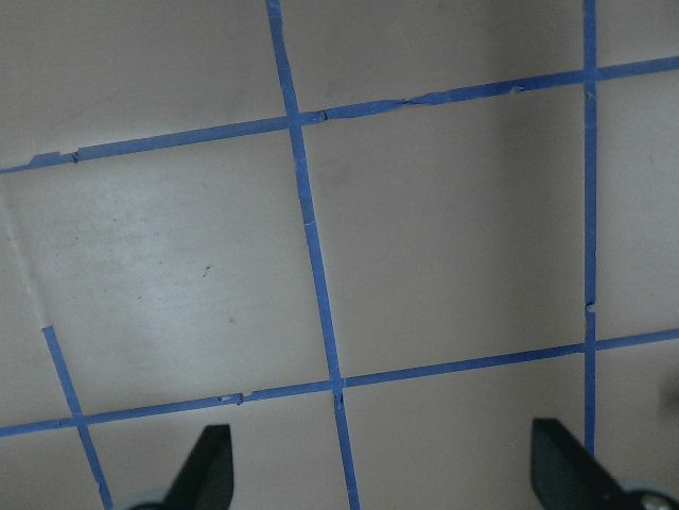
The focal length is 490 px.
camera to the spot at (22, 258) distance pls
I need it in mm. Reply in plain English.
From where the picture was taken, the spot at (22, 258) is about 420 mm away.
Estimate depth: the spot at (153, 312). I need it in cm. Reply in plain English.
The spot at (153, 312) is at a depth of 43.7 cm.
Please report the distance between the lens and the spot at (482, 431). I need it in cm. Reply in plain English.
The spot at (482, 431) has a depth from the camera of 48.1 cm.
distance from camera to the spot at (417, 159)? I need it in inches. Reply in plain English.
The spot at (417, 159) appears at a camera distance of 15.9 in.
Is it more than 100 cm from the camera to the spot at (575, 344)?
no
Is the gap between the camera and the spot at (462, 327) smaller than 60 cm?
yes
